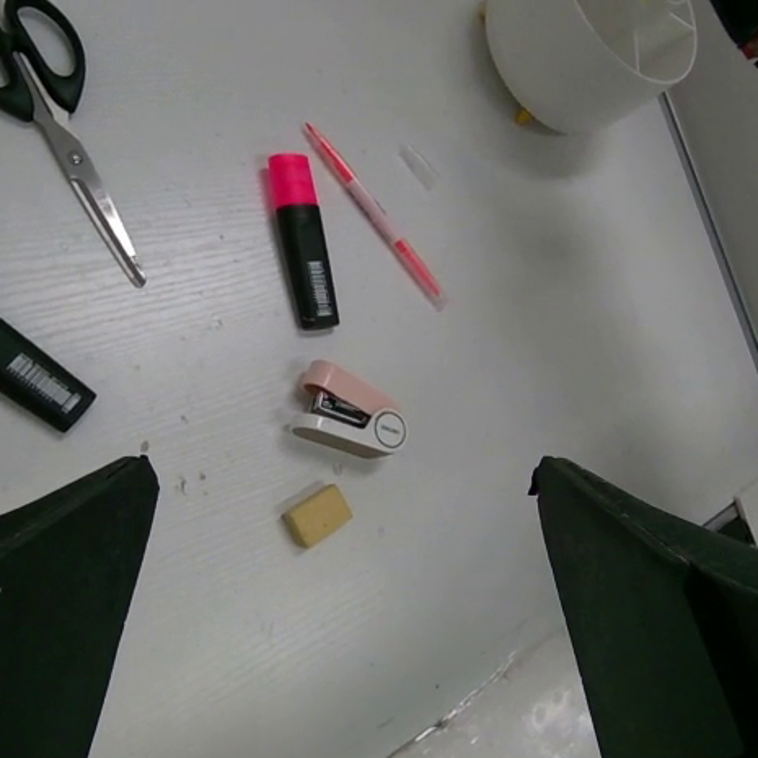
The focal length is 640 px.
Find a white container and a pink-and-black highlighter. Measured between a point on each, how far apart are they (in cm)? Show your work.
White container: at (581, 61), depth ≈ 43.6 cm
Pink-and-black highlighter: at (297, 215), depth ≈ 37.0 cm
Difference across the image ≈ 22.7 cm
Depth difference = 43.6 - 37.0 = 6.6 cm
Total distance = √(difference across the image² + depth difference²) = √(22.7² + 6.6²) = 23.6 cm
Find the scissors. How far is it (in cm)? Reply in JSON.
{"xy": [41, 96], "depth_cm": 31.9}
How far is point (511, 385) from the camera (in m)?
0.450
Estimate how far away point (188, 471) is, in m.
0.327
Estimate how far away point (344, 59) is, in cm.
42.9
